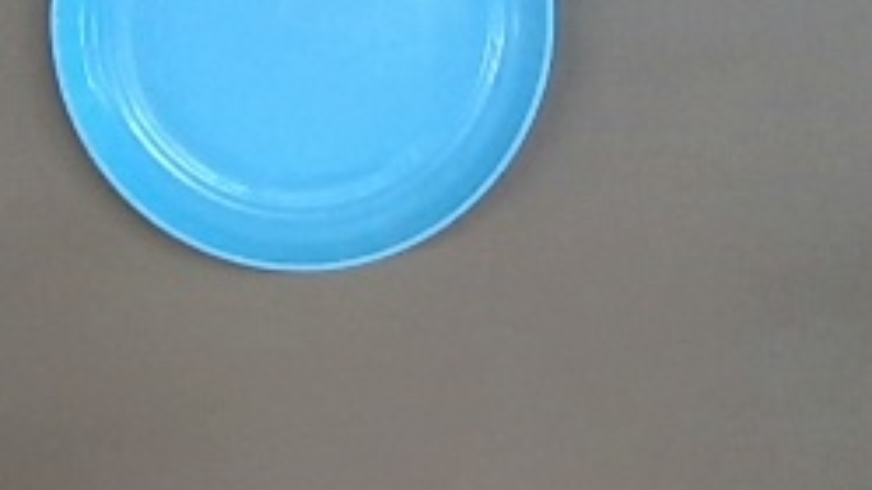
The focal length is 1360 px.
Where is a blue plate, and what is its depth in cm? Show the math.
Position in the image: (302, 15)
Edge pixels: (54, 19), (551, 19)
Apparent size = 551 - 54 = 497 px
Physical size ≈ 19.6 cm
Distance from the camera = focal length × physical size / apparent size = 1360 × 19.6 / 497 = 53.6 cm
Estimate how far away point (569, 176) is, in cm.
56.7
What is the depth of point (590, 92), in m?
0.560
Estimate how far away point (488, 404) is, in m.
0.585
